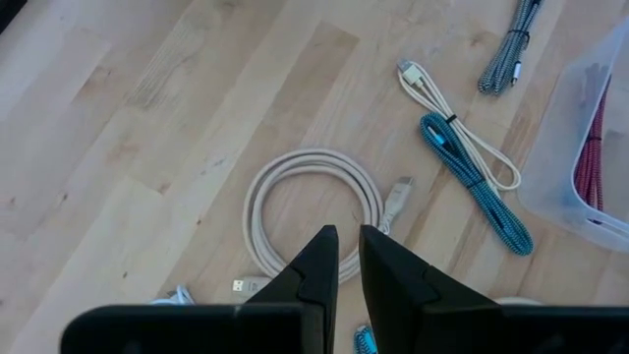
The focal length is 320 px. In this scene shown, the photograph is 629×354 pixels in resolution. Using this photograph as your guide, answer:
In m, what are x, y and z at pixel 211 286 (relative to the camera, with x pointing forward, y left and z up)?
(0.303, 0.101, -0.101)

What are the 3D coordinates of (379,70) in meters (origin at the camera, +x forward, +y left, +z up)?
(0.344, -0.068, 0.119)

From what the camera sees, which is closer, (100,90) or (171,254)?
(171,254)

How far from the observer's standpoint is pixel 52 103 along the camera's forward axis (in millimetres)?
333

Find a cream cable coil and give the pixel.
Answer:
(312,210)

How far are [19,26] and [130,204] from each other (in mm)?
242

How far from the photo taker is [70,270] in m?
0.303

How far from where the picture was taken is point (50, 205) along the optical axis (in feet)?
1.032

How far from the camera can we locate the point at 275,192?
31.8cm

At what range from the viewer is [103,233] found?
31.0 cm

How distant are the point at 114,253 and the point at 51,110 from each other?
168 millimetres

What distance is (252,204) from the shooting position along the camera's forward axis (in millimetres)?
308

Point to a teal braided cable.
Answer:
[474, 182]

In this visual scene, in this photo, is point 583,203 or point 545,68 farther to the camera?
point 545,68

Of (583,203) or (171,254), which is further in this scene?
(171,254)

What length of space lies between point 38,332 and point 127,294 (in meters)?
0.085

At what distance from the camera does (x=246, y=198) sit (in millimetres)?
308

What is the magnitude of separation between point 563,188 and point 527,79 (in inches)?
5.77

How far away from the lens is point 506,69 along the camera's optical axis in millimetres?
335
